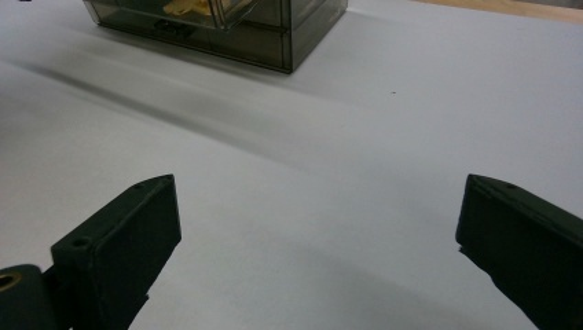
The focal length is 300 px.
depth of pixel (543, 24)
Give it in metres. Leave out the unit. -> 0.284
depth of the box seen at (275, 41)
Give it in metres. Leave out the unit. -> 0.227
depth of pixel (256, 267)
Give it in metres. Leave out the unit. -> 0.143
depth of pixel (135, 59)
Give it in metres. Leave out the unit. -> 0.269
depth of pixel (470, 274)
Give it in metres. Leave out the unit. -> 0.137
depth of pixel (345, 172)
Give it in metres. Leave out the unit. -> 0.178
